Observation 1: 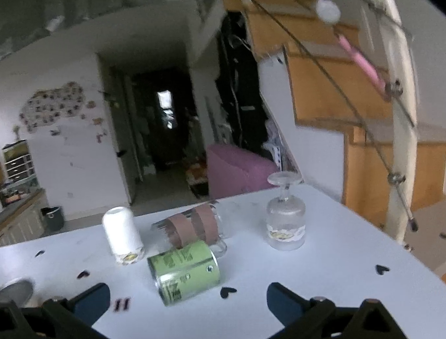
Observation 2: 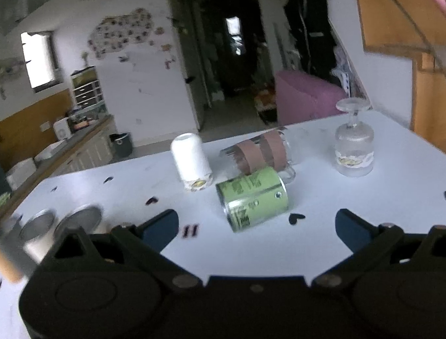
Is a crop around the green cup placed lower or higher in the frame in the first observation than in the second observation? lower
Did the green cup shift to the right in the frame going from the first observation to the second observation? yes
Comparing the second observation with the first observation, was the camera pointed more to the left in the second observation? yes
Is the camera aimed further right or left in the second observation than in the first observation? left
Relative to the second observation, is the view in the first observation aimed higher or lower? higher
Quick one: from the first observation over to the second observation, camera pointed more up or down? down
